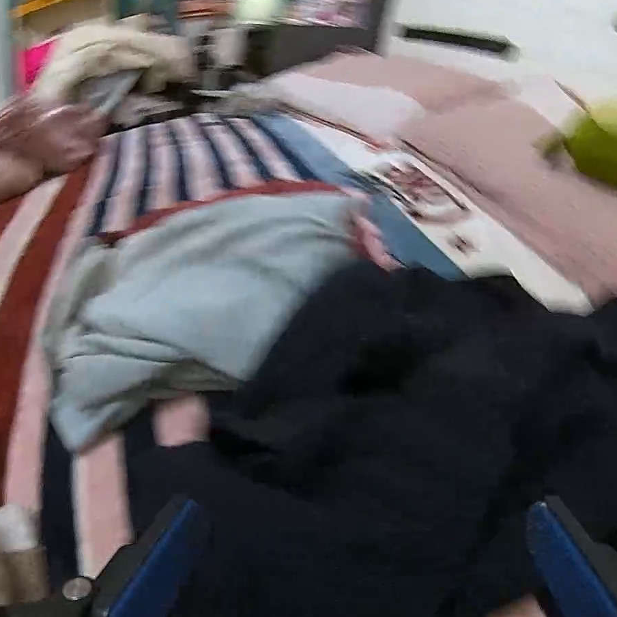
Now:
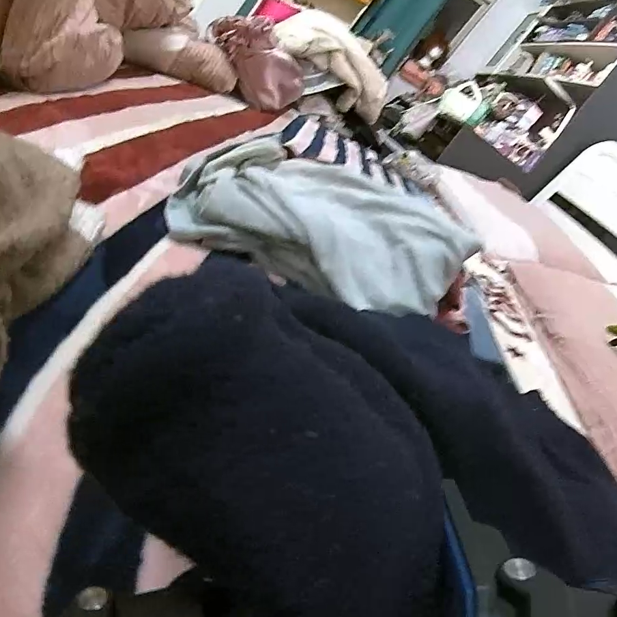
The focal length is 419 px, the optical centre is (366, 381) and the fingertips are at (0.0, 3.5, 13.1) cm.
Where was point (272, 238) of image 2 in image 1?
[155, 376]
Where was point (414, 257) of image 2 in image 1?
[293, 280]
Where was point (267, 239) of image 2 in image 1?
[152, 380]
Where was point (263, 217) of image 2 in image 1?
[134, 365]
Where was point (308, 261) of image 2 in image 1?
[200, 368]
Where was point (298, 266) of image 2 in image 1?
[196, 378]
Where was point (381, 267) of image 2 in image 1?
[275, 315]
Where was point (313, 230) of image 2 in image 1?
[182, 340]
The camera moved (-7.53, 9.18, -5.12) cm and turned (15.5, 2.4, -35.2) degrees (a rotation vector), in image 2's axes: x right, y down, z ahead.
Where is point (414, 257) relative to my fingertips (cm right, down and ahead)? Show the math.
In image 1: (293, 280)
Lens distortion: small
With the camera's turn undone = (293, 280) rotated by (-15.5, -2.4, 35.2) degrees = (315, 360)
Shift in y = 360 − 257 = 103 px
Pixels from centre = 360 − 381 = -21 px
Depth = (focal length × move down − pixels from centre × move ahead) ÷ shift = (419 × 9.18 − (-21) × (-5.12)) ÷ 103 = (3846.42 − 107.52) ÷ 103 = 3738.9 ÷ 103 = 36.3 cm
Right of the camera ≈ 4.3 cm
Down from the camera ≈ -11.2 cm
From the fingertips = (right, down, depth) − fingertips = (4.3, -11.2, 36.3) − (0.0, 3.5, 13.1) = (4.3, -14.7, 23.2) cm
Is that point where the fingertips would close? no
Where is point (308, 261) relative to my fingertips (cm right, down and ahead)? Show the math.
In image 1: (200, 368)
Lens distortion: small
With the camera's turn undone = (200, 368) rotated by (-15.5, -2.4, 35.2) degrees = (186, 375)
Shift in x = 186 − 308 = -122 px
Pixels from centre = 186 − 366 = -180 px
Depth = (focal length × move right − pixels from centre × move ahead) ÷ shift = (419 × (-7.53) − (-180) × (-5.12)) ÷ (-122) = (-3155.07 − 921.6) ÷ (-122) = -4076.67 ÷ (-122) = 33.4 cm
Right of the camera ≈ -4.8 cm
Down from the camera ≈ -10.0 cm
From the fingertips = (right, down, depth) − fingertips = (-4.8, -10.0, 33.4) − (0.0, 3.5, 13.1) = (-4.8, -13.5, 20.3) cm
Is that point where the fingertips would close? no
